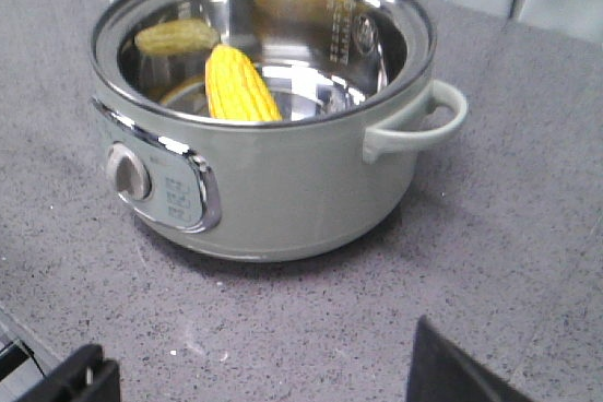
What's the minimum gripper opening that fits around the round knob?
Options: 4.0 cm | 7.5 cm | 14.2 cm
4.0 cm
How broad is the corn at 189,35?
Options: 2.5 cm | 1.3 cm
2.5 cm
Tell me the distance between the camera and the corn at 189,35.
Options: 155.6 cm | 102.7 cm | 44.7 cm | 67.7 cm
44.7 cm
